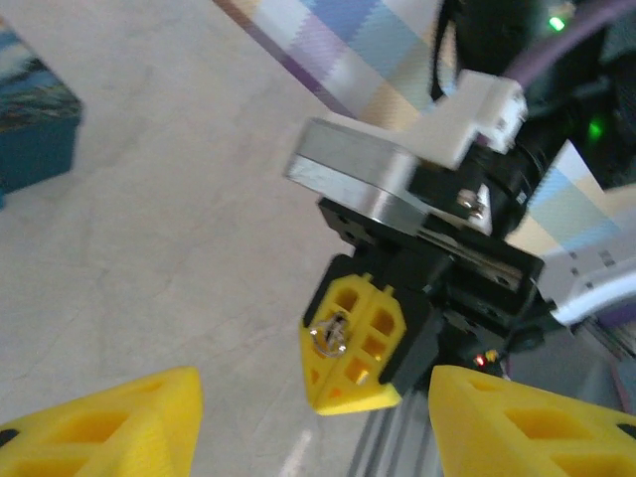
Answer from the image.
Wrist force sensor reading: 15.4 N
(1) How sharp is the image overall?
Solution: Somewhat soft and blurry
(2) Less than 0.5 m between the lens and the surface at (619, 122)?
Solution: Yes
(3) Which of these is closer to the viewer: the surface at (412, 236) or the surface at (383, 165)?
Solution: The surface at (383, 165)
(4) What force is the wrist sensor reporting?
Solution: 15.4 N
(5) What's the 3D distance the surface at (383, 165) to the point at (330, 336)?
Solution: 0.087 m
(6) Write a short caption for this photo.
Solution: Robot gripper with yellow fingers over a grey surface
(7) From where this photo was taken, how far away is the surface at (50, 110)?
Solution: 0.300 m
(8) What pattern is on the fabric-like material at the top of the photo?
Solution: It has a checked pattern in pastel colours.
